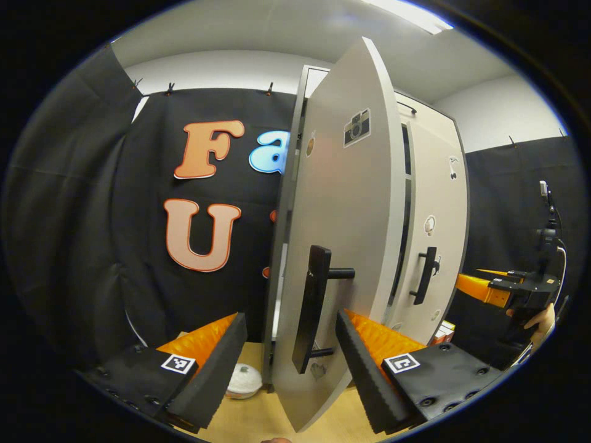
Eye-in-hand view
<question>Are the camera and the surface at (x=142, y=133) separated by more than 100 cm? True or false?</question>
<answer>False.</answer>
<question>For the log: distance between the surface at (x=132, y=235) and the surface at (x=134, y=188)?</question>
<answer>20.9 cm.</answer>
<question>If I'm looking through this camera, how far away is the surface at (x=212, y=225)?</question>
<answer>67.6 cm.</answer>
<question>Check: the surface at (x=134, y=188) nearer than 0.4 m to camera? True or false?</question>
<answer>False.</answer>
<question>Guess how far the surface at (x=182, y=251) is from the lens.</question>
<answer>65.5 cm.</answer>
